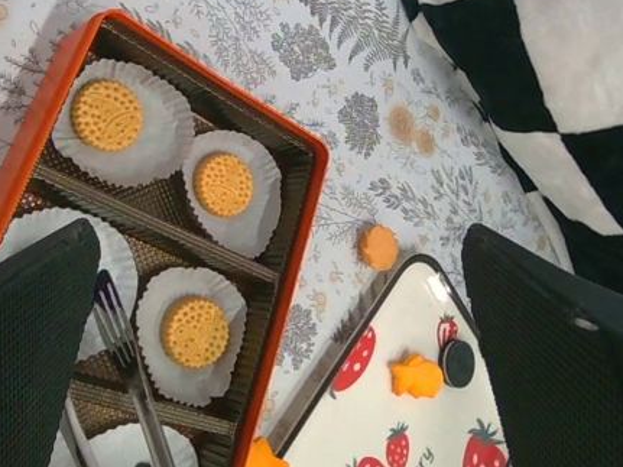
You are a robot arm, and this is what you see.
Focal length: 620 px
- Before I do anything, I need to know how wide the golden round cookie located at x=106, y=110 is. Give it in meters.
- I'd estimate 0.047 m.
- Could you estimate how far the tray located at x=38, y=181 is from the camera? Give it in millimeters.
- Depth: 351 mm.
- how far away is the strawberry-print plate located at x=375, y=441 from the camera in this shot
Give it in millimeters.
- 546 mm, roughly.
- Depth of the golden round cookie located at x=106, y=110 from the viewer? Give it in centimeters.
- Around 40.6 cm.
